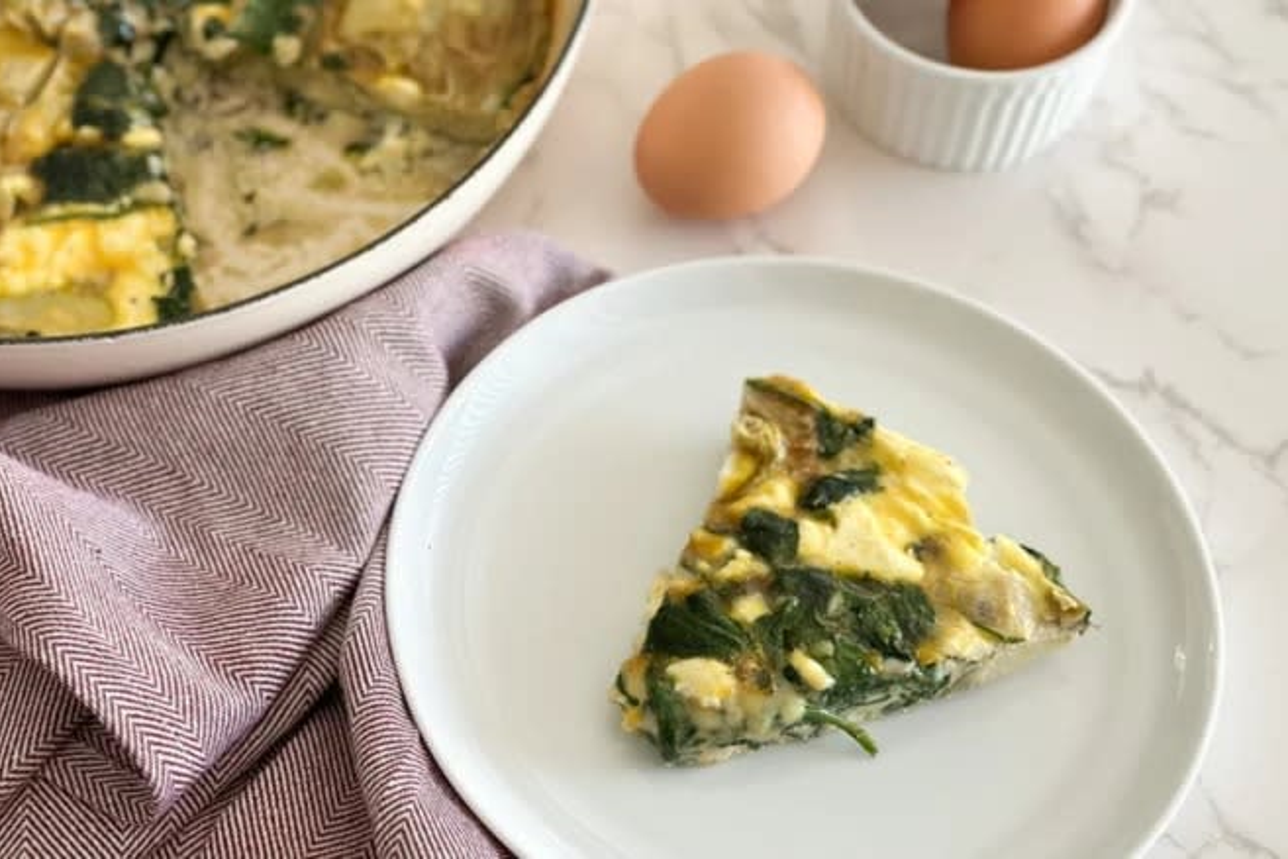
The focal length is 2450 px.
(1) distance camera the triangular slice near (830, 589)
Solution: 0.633 m.
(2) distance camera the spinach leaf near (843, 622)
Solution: 0.629 m.
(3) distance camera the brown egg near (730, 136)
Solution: 0.714 m.
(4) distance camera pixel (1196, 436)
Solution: 0.710 m.
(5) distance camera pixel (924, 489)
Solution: 0.657 m.
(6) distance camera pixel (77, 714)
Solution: 0.630 m.
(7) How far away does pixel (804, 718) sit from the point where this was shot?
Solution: 0.627 m.
